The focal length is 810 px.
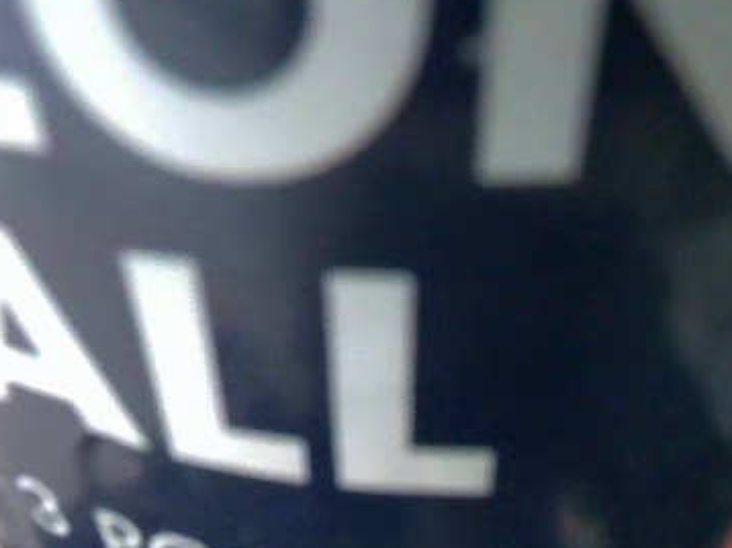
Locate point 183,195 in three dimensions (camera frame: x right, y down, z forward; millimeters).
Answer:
(-8, -4, 37)

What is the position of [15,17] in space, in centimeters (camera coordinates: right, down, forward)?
(-1.5, -1.1, 3.5)

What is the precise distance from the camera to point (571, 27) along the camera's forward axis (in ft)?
0.11

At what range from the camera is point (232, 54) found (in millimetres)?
34

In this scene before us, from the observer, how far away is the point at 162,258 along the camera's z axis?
39mm

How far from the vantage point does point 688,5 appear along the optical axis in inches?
1.30

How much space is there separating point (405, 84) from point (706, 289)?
0.02 metres

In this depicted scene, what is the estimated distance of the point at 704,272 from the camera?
37 millimetres

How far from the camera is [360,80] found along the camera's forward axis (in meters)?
0.03

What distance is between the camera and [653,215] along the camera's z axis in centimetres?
3.6

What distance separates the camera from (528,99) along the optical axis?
0.111 feet

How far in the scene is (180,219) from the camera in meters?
0.04

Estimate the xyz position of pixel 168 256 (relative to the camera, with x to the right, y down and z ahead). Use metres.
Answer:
(-0.009, -0.001, 0.038)

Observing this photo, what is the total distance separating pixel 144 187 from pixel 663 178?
0.90 inches

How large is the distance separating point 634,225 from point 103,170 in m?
0.02
